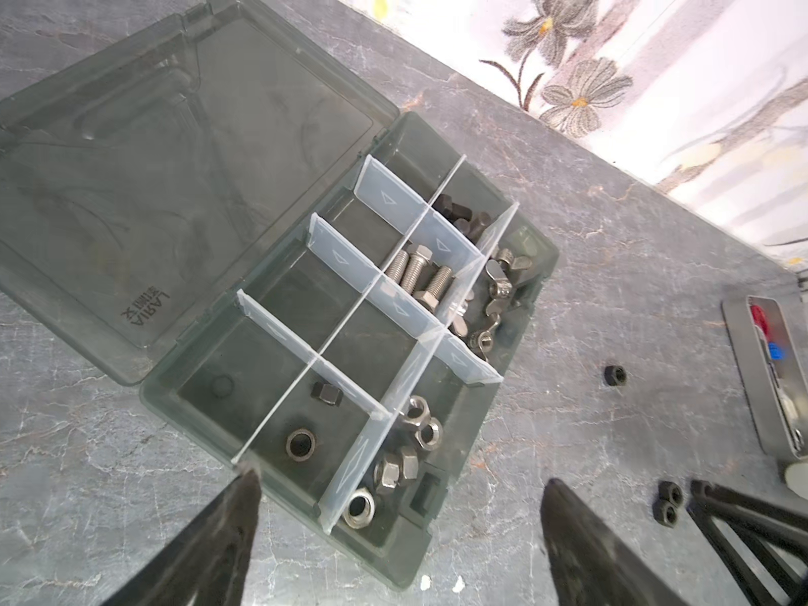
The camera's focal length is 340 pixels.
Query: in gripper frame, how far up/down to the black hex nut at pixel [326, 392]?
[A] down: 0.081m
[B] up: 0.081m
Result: A
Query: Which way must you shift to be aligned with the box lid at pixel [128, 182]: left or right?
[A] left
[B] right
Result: A
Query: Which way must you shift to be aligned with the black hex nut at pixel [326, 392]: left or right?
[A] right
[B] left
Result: B
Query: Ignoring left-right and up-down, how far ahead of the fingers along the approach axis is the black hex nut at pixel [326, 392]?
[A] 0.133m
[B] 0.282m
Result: A
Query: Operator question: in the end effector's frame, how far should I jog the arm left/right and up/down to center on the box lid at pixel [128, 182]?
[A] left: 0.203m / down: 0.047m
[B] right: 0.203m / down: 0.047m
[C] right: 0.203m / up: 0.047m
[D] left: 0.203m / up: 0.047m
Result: D
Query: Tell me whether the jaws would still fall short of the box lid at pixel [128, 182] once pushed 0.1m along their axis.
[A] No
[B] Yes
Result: B
